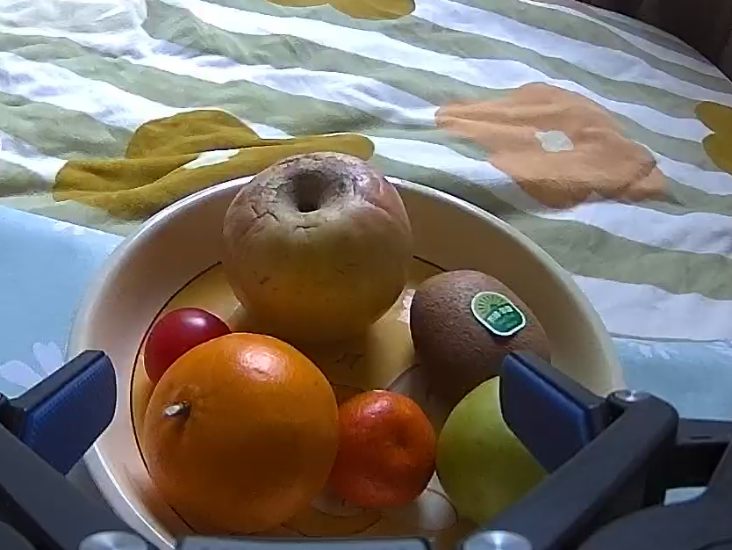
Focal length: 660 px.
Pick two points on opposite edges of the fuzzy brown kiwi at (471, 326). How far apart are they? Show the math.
Physical span ≈ 4.6 cm
Edges: (415, 361), (518, 297)
Span in the image = √((518 − 415)² + (361 − 297)²) = 121 px
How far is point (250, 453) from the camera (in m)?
0.169
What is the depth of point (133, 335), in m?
0.241
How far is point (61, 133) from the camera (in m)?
0.682
